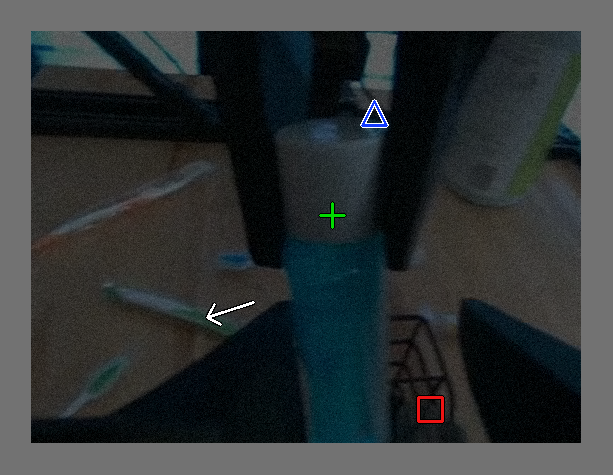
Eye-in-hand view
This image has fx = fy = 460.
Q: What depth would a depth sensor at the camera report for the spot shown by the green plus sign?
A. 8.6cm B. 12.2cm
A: A
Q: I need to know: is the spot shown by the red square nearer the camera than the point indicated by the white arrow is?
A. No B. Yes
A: B
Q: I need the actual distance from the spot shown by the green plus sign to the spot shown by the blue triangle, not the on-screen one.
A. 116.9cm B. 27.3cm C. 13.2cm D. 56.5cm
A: D
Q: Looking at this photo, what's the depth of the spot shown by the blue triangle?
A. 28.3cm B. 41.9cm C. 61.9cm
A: C
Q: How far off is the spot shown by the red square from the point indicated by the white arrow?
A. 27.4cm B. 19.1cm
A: B
